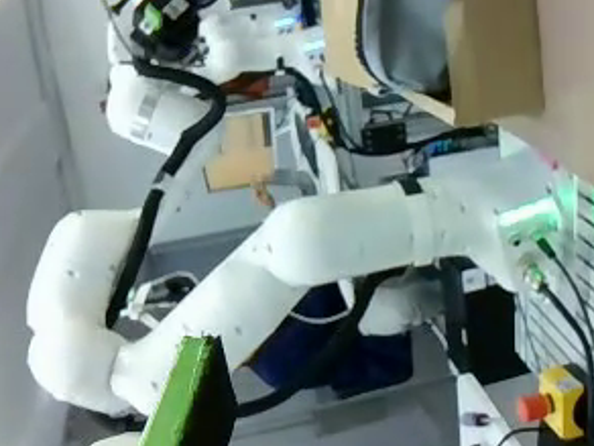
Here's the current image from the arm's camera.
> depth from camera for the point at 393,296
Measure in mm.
Close to 2896 millimeters.
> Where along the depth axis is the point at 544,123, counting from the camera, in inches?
It's roughly 24.6 inches from the lens.
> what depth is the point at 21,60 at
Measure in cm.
I'd say 444.4 centimeters.
